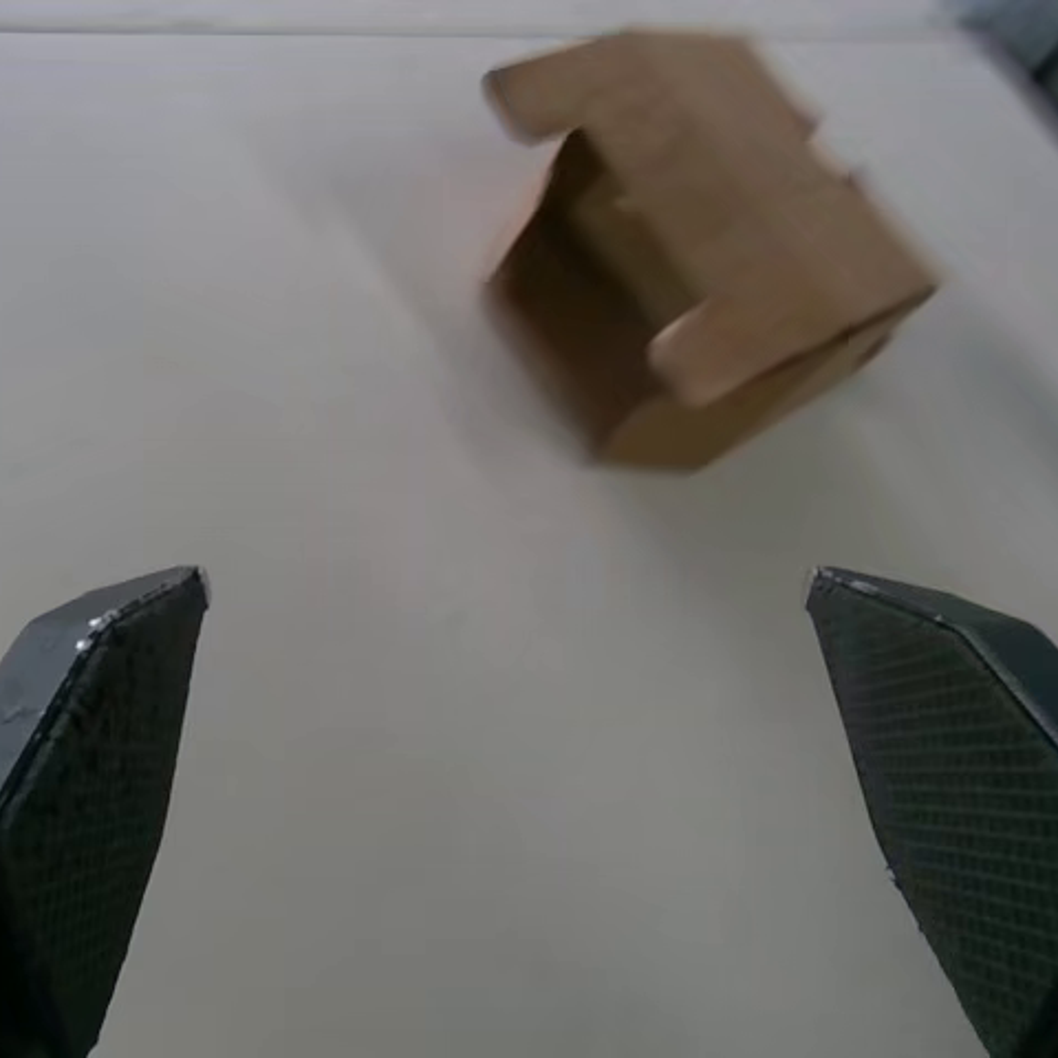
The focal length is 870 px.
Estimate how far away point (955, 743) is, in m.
0.07
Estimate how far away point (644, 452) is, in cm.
24.5
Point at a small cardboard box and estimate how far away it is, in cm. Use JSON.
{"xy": [697, 276], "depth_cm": 21.5}
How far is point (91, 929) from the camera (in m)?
0.07
